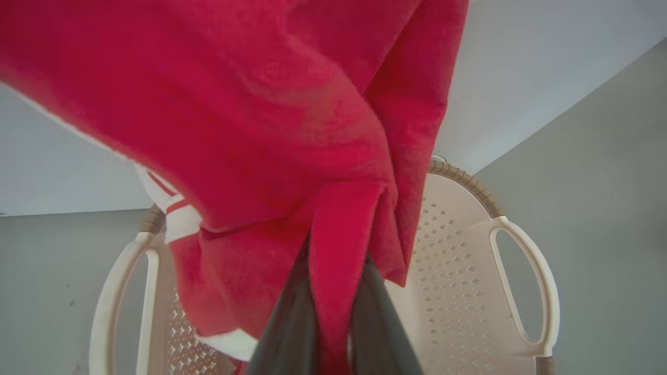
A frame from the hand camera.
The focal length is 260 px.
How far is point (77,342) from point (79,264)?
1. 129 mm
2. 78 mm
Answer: 2
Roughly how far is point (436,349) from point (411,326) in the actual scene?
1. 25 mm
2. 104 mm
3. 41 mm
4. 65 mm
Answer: 3
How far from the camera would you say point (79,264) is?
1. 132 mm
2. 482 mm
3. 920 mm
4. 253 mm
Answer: 4
